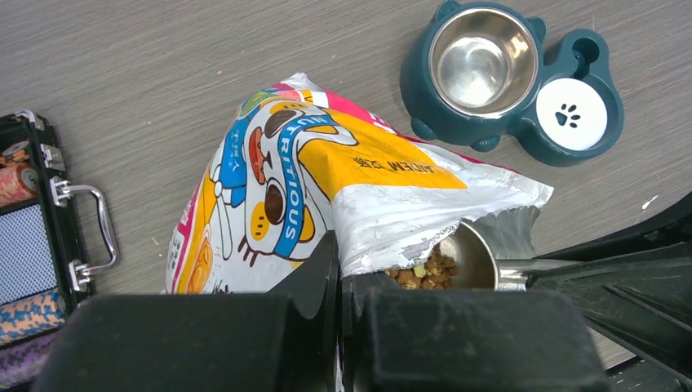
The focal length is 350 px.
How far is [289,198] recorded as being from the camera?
0.167 meters

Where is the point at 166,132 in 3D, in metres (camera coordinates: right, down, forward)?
(-0.219, -0.078, 0.428)

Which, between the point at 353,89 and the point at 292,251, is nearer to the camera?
the point at 292,251

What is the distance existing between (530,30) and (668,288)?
12.27 inches

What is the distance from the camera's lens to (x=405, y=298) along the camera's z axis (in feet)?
0.126

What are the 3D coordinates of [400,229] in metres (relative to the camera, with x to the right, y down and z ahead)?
(0.018, 0.010, 0.116)

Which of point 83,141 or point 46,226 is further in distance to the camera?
point 83,141

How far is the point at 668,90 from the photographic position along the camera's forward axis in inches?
17.83

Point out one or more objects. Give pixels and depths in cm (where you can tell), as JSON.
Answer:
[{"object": "bag", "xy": [360, 163], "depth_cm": 14.4}, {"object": "metal scoop", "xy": [473, 254]}]

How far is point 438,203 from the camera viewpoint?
0.131 meters

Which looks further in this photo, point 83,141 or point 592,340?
point 83,141

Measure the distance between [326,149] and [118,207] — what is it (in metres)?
0.370

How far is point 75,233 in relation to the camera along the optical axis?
1.287ft

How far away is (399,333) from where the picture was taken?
0.037m

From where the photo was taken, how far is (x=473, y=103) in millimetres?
406

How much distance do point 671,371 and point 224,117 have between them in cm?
44.3

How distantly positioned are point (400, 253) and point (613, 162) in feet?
1.515

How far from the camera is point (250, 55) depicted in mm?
445
